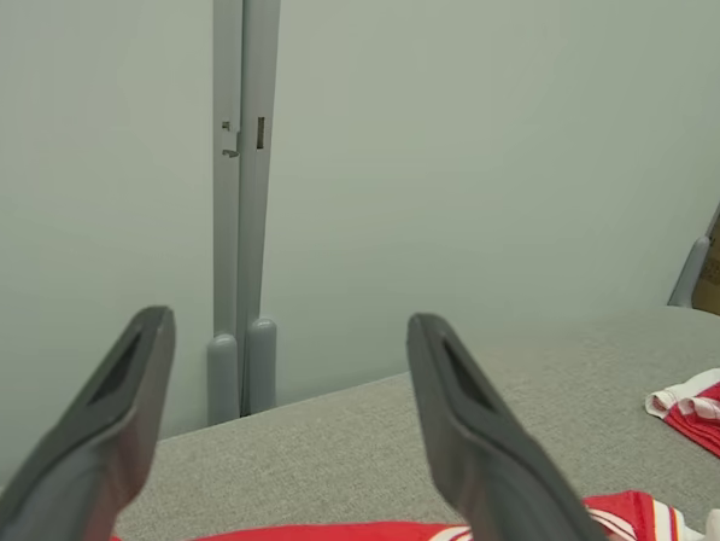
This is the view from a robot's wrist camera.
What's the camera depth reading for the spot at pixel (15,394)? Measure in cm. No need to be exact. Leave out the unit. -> 51
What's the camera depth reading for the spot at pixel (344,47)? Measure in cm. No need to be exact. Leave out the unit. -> 58
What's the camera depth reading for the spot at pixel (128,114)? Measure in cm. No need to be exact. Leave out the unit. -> 47
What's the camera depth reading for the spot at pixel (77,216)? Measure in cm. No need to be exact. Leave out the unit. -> 48
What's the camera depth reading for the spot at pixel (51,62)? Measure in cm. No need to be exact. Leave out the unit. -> 42
